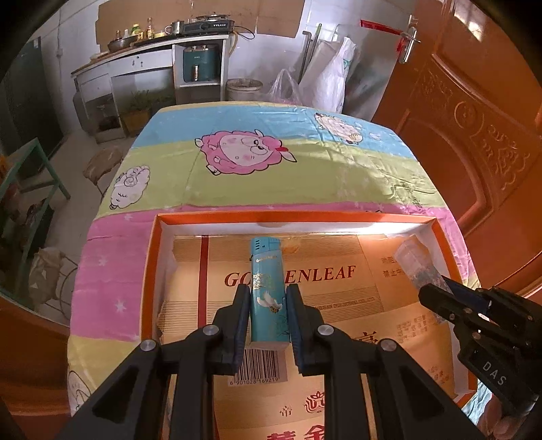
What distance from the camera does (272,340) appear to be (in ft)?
0.339

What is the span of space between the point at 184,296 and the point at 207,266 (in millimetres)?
32

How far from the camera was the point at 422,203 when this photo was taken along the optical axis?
0.259m

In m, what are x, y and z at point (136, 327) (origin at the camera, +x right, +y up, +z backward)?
(-0.104, -0.071, -0.128)

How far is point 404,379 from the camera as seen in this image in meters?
0.049

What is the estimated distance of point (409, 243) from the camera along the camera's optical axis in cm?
15.6

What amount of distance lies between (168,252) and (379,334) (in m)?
0.193

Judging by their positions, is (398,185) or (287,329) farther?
(398,185)

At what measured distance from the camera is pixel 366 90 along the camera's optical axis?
994 mm

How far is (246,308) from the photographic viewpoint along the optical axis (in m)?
0.100

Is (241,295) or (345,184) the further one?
(345,184)

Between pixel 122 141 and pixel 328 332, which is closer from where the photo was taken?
pixel 328 332

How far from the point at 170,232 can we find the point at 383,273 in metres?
0.201

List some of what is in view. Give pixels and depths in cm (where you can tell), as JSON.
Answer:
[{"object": "orange wooden door", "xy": [474, 135]}, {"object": "stool", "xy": [102, 166], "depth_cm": 72.3}, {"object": "kitchen counter", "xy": [146, 51]}, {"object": "cartoon-sheep cloth", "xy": [244, 156], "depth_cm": 24.9}, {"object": "orange-rimmed box", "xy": [291, 217], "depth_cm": 17.0}, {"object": "teal lighter", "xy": [268, 291], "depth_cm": 12.2}]

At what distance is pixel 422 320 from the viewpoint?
15.6 centimetres

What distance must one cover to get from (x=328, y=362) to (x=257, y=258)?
0.283 ft

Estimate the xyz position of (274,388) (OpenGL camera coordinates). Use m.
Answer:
(0.003, -0.107, -0.118)

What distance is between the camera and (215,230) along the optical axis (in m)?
0.172
